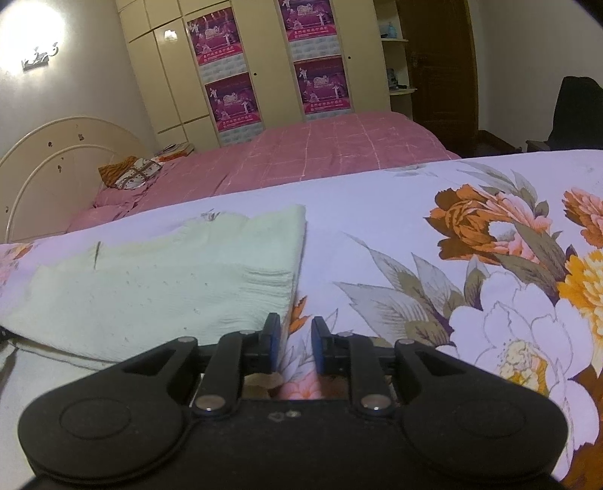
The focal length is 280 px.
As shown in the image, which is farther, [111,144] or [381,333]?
[111,144]

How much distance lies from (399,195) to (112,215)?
1491mm

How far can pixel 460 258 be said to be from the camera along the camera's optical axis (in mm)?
190

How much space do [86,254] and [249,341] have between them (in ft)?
1.178

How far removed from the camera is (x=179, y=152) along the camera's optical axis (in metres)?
2.191

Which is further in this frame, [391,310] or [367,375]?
[391,310]

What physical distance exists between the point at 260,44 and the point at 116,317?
2456mm

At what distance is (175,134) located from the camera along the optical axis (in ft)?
7.533

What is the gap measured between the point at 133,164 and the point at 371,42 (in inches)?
84.36

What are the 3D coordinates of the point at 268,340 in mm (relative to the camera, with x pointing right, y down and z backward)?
(-11, 31, -102)

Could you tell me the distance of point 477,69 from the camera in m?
2.196

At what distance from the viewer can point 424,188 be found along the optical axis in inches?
10.86

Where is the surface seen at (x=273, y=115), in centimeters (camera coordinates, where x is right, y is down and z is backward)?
(-21.4, -123.9, -223.2)

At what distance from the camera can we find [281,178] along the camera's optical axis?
1.065m

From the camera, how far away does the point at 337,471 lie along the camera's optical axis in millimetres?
38

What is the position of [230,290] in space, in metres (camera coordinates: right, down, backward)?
(-0.045, 0.022, -0.183)

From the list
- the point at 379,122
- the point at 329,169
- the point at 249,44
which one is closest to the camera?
the point at 329,169

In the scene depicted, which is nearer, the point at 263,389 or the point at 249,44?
the point at 263,389

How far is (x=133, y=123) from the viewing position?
192.9cm

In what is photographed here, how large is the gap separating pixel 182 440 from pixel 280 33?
2555 millimetres

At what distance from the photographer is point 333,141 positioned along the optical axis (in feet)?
4.333

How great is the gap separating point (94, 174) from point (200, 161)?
77.1 cm

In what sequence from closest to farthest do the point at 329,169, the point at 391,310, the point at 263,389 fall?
the point at 263,389 → the point at 391,310 → the point at 329,169
